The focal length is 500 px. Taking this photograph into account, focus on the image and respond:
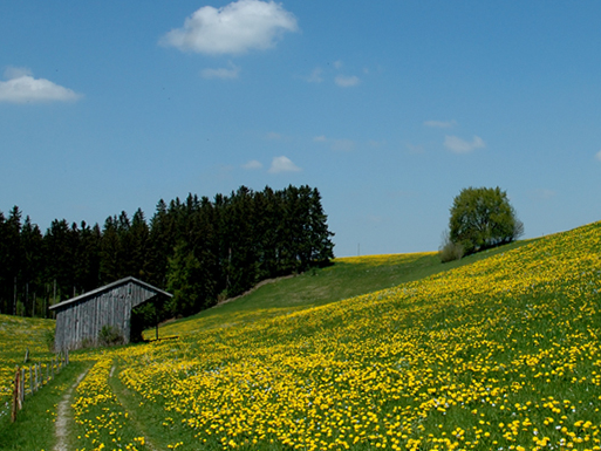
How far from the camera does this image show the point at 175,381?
2202 centimetres

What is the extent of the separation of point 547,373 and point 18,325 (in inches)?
3093

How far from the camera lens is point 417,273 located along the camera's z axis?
7000 centimetres

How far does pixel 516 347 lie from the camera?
55.5ft

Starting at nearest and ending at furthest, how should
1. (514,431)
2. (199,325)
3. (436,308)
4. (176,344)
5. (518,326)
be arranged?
(514,431)
(518,326)
(436,308)
(176,344)
(199,325)

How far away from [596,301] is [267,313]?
53.8 meters

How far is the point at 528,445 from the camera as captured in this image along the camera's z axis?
9.02 m

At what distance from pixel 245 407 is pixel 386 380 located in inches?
175

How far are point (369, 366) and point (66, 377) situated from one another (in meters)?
18.8

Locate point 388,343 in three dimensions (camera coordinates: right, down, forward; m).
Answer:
(3.99, 5.37, 22.74)

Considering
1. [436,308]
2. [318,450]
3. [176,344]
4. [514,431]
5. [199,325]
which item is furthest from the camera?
[199,325]

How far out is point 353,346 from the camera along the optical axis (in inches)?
949

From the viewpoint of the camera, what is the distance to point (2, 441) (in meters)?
14.7

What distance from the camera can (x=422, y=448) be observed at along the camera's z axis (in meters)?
9.95

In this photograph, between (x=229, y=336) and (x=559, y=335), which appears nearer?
(x=559, y=335)

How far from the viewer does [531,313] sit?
21755 mm

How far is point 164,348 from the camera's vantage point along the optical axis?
40536 mm

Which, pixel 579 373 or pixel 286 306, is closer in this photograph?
pixel 579 373

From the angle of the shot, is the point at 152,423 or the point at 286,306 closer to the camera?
the point at 152,423

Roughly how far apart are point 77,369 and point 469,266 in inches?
1407

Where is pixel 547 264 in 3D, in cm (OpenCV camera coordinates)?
(1838, 288, 3701)

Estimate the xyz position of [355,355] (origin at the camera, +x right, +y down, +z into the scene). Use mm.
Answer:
(2327, 5493, 21175)

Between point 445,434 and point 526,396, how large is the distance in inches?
102
